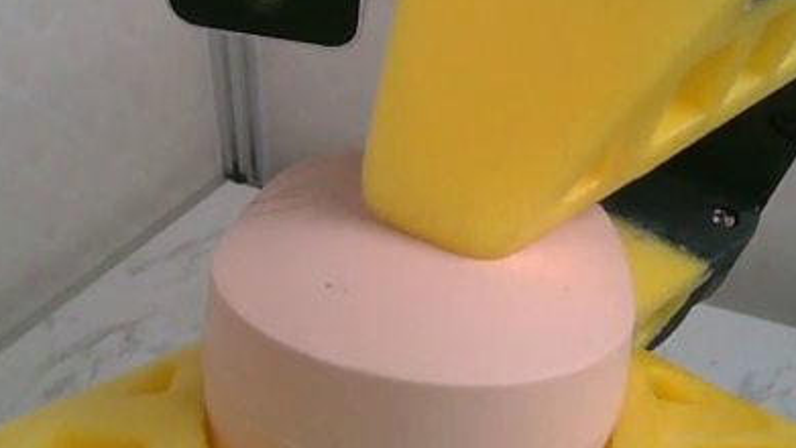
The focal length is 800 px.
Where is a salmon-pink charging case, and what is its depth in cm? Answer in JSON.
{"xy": [416, 400], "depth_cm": 5.6}
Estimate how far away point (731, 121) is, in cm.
14.2
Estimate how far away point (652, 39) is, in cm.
6.5
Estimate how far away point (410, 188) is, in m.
0.074
